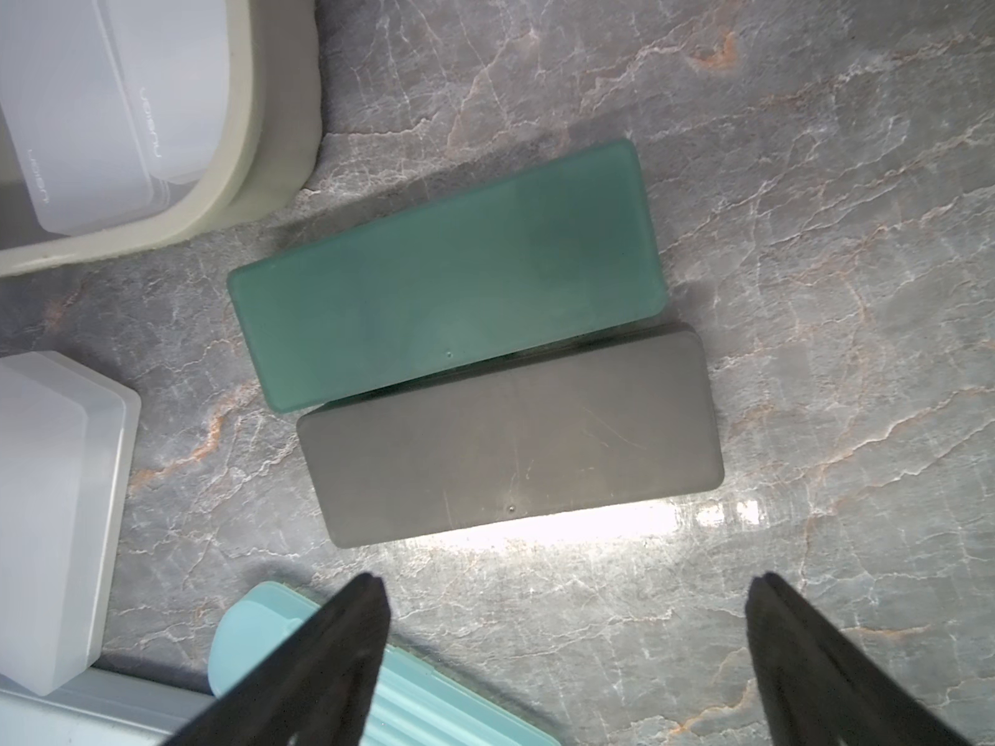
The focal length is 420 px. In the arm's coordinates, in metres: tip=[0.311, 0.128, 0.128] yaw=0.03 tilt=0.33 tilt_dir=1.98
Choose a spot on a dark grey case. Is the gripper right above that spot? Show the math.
Dark grey case: at (589, 428)
Spot straight below the gripper: (588, 457)
Error right in the picture ~ 0.000 m
Error up in the picture ~ 0.012 m
Picture right, in the arm's axes = (cos(yaw), sin(yaw)) = (cos(0.03), sin(0.03)) = (1.000, 0.030)
Picture up, in the arm's axes = (-sin(yaw), cos(yaw)) = (-0.030, 1.000)
Move = error right * picture right + error up * picture up = 0.000 * (1.000, 0.030) + 0.012 * (-0.030, 1.000) = (0.000, 0.012) m
New position = tip + move = (0.311, 0.128) + (0.000, 0.012) = (0.311, 0.140) m
Length of the move = sqrt(0.000**2 + 0.012**2) = 0.012 m
Lined up (within 0.02 m)? 0.012 < 0.02, so yes
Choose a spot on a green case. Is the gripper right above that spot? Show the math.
Green case: at (519, 265)
Spot straight below the gripper: (588, 457)
Error right in the picture ~ -0.030 m
Error up in the picture ~ 0.076 m
Picture right, in the arm's axes = (cos(yaw), sin(yaw)) = (cos(0.03), sin(0.03)) = (1.000, 0.030)
Picture up, in the arm's axes = (-sin(yaw), cos(yaw)) = (-0.030, 1.000)
Move = error right * picture right + error up * picture up = -0.030 * (1.000, 0.030) + 0.076 * (-0.030, 1.000) = (-0.032, 0.075) m
New position = tip + move = (0.311, 0.128) + (-0.032, 0.075) = (0.279, 0.203) m
Length of the move = sqrt((-0.032)**2 + 0.075**2) = 0.082 m
Lined up (within 0.02 m)? 0.082 >= 0.02, so no
